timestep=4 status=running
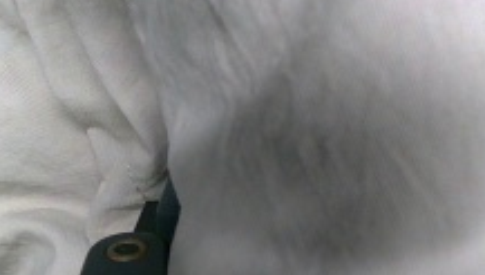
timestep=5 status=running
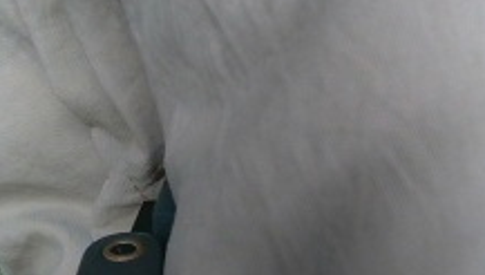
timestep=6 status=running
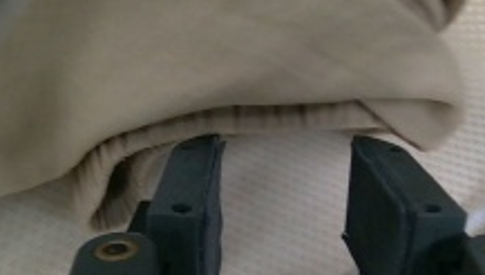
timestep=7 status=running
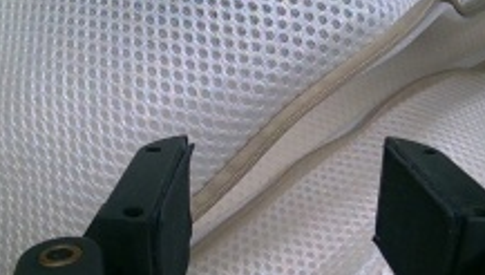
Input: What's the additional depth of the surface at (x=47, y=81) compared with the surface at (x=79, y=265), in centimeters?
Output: My estimate is 10.8 cm.
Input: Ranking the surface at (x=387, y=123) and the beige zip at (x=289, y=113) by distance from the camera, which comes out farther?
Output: It's the surface at (x=387, y=123).
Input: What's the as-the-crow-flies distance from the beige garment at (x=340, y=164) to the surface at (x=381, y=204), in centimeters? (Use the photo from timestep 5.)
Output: I'd say 0.7 cm.
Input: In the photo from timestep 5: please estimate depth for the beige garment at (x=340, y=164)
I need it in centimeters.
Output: 5.8 cm or so.
